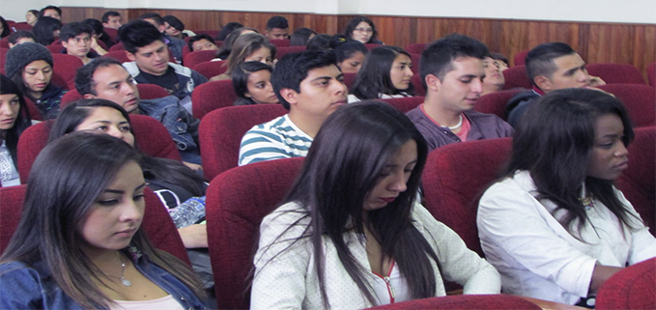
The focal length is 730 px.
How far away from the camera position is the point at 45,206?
1.17 m

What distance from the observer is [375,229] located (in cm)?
143

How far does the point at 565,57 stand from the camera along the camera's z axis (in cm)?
319

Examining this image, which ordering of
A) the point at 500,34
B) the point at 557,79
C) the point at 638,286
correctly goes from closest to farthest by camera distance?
1. the point at 638,286
2. the point at 557,79
3. the point at 500,34

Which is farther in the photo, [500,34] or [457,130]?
[500,34]

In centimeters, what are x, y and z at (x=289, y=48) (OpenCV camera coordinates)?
(-29, -79, 546)

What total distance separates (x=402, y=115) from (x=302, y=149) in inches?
34.9

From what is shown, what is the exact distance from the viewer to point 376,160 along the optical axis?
4.18 ft

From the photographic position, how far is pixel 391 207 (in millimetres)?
1427

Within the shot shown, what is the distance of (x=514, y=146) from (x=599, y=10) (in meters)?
4.92

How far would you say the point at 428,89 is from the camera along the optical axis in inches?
105

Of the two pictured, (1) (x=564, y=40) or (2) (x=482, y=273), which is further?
(1) (x=564, y=40)

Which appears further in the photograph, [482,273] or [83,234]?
[482,273]

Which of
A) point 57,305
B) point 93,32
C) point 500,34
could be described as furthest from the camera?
point 500,34

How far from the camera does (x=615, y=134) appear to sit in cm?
168

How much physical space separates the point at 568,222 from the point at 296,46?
426 cm

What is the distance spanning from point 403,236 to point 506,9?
230 inches

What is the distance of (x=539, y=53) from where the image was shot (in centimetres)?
323

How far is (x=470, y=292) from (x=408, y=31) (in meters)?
6.52

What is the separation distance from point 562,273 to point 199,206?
931 millimetres

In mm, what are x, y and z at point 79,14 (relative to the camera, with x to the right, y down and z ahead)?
(-3507, -1979, 10328)

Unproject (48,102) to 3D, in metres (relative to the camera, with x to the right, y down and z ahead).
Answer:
(-1.40, -0.26, 3.66)

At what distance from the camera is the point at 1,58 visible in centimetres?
487
